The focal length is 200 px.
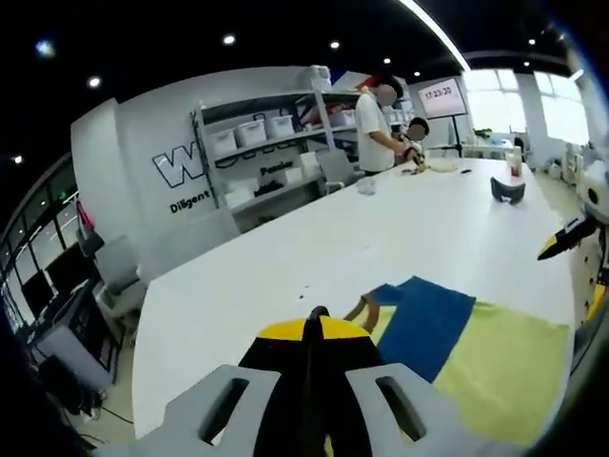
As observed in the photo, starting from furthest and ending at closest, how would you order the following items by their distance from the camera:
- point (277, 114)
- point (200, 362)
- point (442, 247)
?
point (277, 114) > point (442, 247) > point (200, 362)

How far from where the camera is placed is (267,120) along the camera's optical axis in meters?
2.024

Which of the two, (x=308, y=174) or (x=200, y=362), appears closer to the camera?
(x=200, y=362)

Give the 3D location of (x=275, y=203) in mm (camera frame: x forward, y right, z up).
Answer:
(2629, -444, 331)

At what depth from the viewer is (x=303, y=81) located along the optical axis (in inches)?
96.17

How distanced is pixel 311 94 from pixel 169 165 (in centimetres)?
202.2

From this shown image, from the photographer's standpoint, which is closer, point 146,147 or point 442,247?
point 442,247

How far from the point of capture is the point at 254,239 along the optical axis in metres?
0.823

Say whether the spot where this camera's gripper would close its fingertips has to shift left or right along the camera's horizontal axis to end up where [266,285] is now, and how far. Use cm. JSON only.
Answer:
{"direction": "left", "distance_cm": 10.6}

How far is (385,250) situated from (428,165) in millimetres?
1186

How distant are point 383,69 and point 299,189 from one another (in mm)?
4090

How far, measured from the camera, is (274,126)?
2.019 m

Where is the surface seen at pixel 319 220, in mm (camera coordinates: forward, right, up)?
(833, 42, 33)

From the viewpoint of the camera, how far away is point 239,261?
66.6 cm

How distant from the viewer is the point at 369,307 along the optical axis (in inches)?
13.22

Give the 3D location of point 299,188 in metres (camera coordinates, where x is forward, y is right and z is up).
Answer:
(2.824, -0.140, 0.558)

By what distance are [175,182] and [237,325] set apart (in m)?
2.276

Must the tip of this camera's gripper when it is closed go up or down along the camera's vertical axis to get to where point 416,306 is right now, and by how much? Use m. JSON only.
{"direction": "down", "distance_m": 0.085}

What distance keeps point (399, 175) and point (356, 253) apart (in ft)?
3.079

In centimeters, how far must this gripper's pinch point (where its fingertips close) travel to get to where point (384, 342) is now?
21.7

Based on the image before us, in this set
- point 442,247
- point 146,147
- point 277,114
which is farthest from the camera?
point 277,114

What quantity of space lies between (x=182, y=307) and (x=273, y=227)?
53.4 centimetres

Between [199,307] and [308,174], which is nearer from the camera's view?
[199,307]

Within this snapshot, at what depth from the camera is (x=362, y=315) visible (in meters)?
0.326

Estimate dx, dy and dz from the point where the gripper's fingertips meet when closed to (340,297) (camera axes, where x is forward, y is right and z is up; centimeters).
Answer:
(26.7, 6.6, -9.0)

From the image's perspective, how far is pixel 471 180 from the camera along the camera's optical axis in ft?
2.629

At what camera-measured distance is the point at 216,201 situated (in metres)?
2.307
